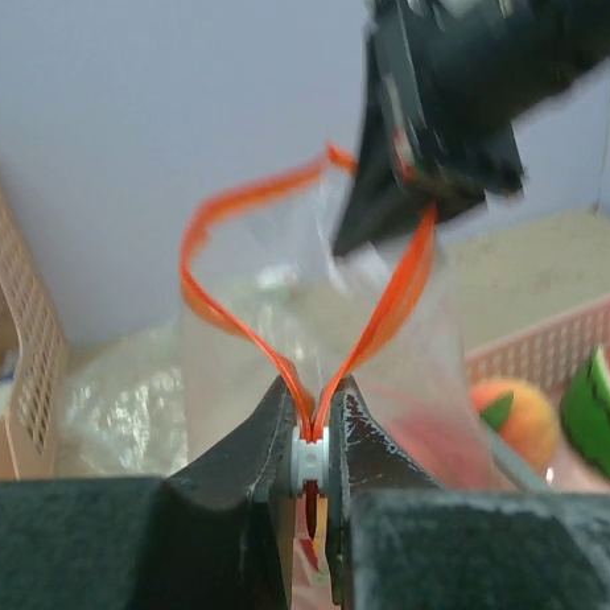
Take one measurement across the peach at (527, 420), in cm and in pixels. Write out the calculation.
Physical size ≈ 6.8 cm
Opposite edges: (488, 380), (555, 449)
Apparent size = √((555 - 488)² + (449 - 380)²) = 96 px
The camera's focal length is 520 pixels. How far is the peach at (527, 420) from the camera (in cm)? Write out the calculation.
Distance from the camera = focal length · physical size / apparent size = 520 · 6.8 / 96 = 36.8 cm
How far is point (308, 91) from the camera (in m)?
0.643
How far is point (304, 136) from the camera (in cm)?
66.4
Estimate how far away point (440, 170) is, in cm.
21.5
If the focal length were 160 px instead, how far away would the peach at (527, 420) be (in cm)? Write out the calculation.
Distance from the camera = focal length · physical size / apparent size = 160 · 6.8 / 96 = 11.3 cm
